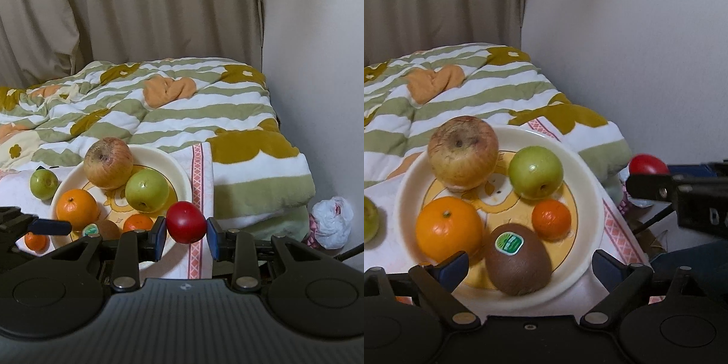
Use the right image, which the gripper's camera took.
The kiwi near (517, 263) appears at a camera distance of 6.3 inches.
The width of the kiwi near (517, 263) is 1.9 inches.
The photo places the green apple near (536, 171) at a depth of 8.1 inches.
